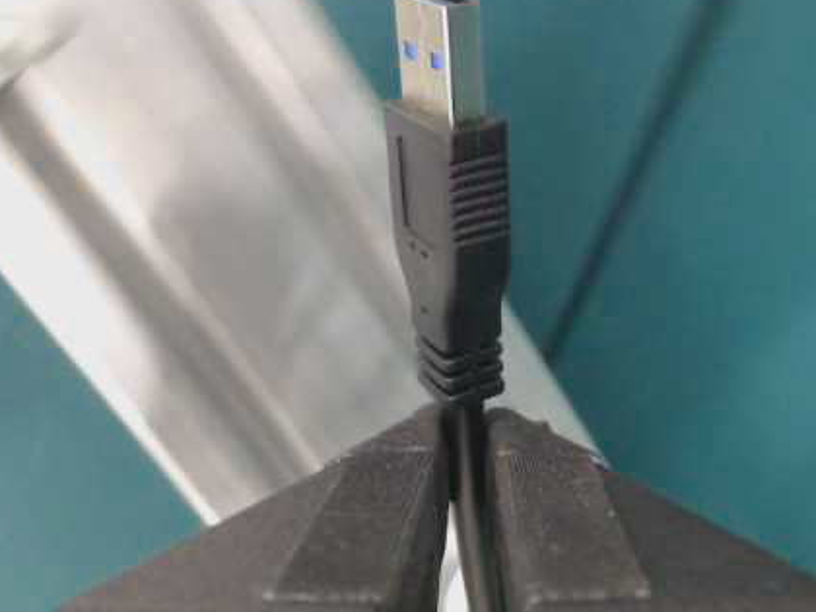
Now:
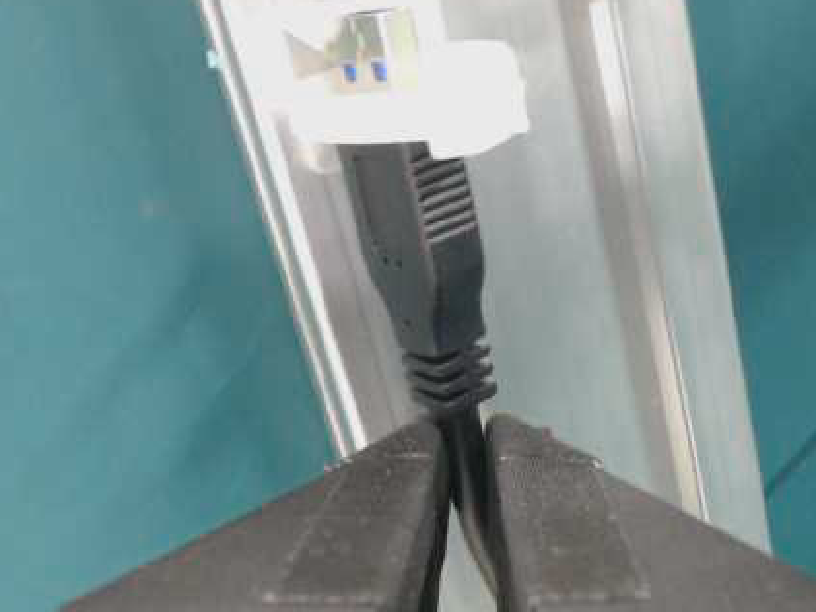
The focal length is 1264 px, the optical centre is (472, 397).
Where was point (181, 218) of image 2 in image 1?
out of view
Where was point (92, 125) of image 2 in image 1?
out of view
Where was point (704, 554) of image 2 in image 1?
on the gripper
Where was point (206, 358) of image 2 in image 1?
out of view
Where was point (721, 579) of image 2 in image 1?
on the gripper
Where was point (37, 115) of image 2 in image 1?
out of view
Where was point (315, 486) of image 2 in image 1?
on the gripper
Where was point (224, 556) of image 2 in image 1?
on the gripper
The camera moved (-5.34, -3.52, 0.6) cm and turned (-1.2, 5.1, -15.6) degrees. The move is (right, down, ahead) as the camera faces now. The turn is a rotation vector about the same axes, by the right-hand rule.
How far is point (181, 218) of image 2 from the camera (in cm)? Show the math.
In image 1: out of view, so can't triangulate
Estimated depth ~ 18.4 cm
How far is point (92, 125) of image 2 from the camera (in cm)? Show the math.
In image 1: out of view, so can't triangulate
Estimated depth ~ 17.6 cm
